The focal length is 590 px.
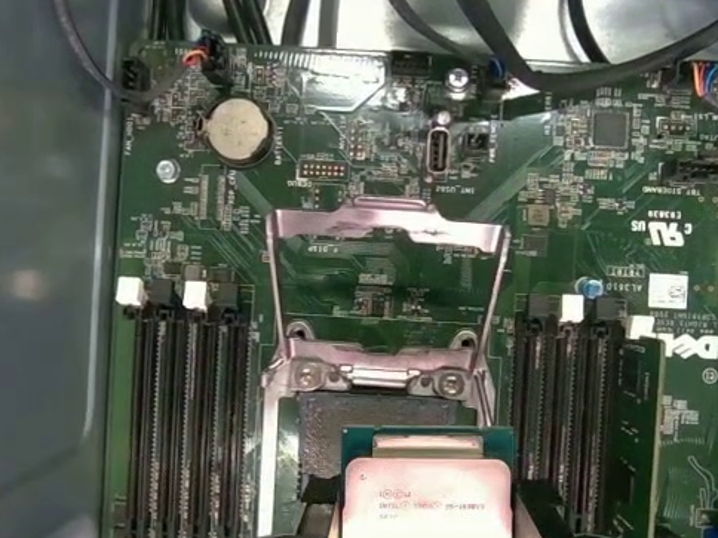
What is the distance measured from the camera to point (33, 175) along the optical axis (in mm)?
162

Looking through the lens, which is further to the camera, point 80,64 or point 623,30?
point 623,30

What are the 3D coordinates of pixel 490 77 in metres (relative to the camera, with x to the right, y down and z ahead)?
(0.041, -0.059, 0.181)

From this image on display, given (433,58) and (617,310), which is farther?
(433,58)

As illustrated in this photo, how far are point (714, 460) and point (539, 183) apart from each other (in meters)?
0.111

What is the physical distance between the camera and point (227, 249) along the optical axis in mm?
200

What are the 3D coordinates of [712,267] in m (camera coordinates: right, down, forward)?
(0.119, -0.001, 0.190)

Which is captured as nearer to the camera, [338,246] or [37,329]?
[37,329]

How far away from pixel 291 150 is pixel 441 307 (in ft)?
0.239

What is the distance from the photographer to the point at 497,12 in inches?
8.22

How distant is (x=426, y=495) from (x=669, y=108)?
0.149m

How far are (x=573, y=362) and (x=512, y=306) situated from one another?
2.7 cm

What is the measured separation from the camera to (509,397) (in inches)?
7.57

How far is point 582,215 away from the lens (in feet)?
0.633

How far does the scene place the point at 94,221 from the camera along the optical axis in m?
0.193

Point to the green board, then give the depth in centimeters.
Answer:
(619, 196), 19.2 centimeters

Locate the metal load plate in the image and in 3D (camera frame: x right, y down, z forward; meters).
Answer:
[381,285], at (0.008, 0.006, 0.197)

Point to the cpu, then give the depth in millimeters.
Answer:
(426, 537), 143 millimeters

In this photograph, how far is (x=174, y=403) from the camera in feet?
0.651

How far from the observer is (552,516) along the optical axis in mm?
120
